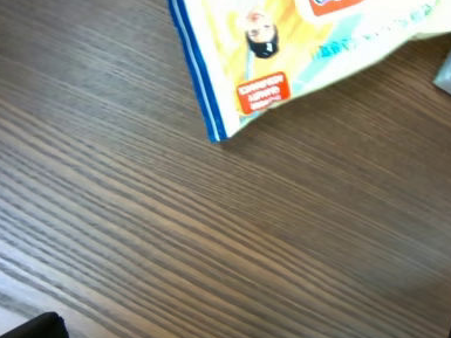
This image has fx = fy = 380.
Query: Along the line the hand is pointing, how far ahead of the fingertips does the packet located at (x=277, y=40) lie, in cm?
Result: About 14.7 centimeters.
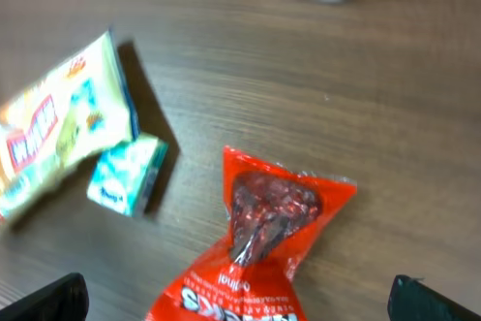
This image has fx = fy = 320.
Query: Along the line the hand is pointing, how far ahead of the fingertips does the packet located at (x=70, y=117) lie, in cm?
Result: About 20.9 centimeters.
